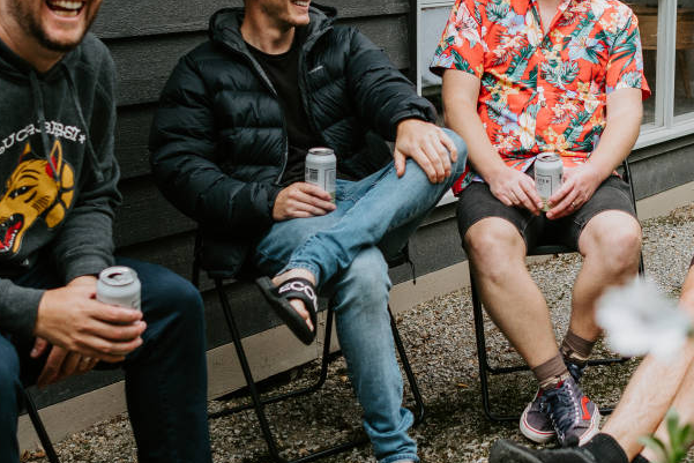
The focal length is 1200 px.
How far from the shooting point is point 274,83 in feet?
10.6

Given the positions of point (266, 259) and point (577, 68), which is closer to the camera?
point (266, 259)

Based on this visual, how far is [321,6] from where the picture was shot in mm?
3443

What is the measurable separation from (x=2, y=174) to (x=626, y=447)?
1425 millimetres

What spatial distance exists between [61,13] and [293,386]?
5.78 ft

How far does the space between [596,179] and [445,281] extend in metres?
1.43

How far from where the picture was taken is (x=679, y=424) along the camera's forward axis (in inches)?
51.9

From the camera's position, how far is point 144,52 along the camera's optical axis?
3.39 meters

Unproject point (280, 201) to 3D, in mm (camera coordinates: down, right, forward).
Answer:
(-75, -164, 2995)

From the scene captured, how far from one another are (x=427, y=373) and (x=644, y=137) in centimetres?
230

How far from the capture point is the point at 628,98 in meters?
3.52

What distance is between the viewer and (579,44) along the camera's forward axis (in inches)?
140

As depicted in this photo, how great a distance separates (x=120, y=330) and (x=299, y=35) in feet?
4.23

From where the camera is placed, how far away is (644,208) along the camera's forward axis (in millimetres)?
5788

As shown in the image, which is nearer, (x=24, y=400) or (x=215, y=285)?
(x=24, y=400)

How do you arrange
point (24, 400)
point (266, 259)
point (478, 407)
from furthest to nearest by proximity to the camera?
point (478, 407) > point (266, 259) > point (24, 400)

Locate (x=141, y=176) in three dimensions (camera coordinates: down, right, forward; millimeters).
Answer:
(-156, -573, 3406)

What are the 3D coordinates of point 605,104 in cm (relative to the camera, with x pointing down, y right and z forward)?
(-38, 78, 358)

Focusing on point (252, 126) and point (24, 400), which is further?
point (252, 126)

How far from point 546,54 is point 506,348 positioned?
1.04m

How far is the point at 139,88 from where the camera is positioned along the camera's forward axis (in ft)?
11.1

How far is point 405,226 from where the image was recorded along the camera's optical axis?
3149 millimetres

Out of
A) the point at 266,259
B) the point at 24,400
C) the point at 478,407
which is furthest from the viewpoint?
the point at 478,407
